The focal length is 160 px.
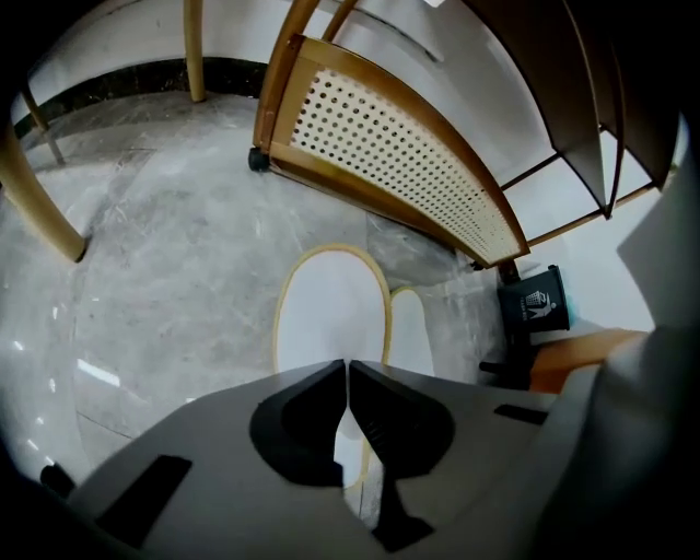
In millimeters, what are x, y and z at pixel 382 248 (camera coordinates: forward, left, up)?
(288, -60, 57)

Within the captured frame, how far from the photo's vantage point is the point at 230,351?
0.472 feet

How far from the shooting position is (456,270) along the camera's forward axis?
418 mm

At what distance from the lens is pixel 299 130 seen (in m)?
0.15

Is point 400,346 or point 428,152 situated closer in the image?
point 428,152

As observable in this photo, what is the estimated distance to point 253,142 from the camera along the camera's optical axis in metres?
0.18

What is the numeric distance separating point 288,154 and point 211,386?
290 millimetres

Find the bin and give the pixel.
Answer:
(535, 298)

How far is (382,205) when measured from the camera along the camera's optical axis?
265 millimetres

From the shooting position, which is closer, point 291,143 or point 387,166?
point 291,143

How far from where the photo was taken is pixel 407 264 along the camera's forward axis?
31.1cm

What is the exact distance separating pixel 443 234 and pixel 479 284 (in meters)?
0.33

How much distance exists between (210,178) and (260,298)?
0.638ft

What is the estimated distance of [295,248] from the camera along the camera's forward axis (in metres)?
0.21

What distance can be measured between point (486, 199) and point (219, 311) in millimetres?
417

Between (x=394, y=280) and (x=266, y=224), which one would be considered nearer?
(x=266, y=224)

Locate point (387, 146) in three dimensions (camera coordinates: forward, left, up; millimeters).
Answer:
(168, -48, 167)

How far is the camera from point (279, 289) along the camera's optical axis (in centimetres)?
18.7
